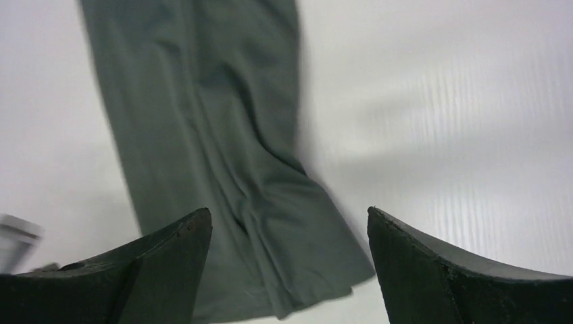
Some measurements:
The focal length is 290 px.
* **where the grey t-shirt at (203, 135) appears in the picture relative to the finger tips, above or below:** Above.
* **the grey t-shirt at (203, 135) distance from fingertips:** 151 mm.
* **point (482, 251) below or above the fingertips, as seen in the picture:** Below.
